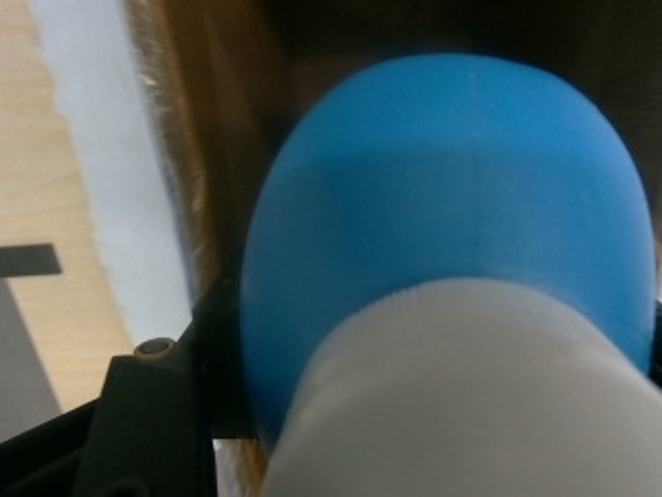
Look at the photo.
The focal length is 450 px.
Input: For the log: distance between the blue bottle seen at 443,208 and the spot at pixel 65,23 (millimetres)? Format: JSON
Output: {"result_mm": 252}
Input: Is it the spot at pixel 29,172 or the blue bottle seen at 443,208 that's closer to the camera? Format: JSON
Output: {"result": "blue bottle seen at 443,208"}
Input: i need the depth for the spot at pixel 462,189
Measure in millimetres. Format: JSON
Output: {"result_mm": 74}
Input: Estimate the camera's range to the spot at pixel 321,268. Measure in millimetres. Format: JSON
Output: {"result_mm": 80}
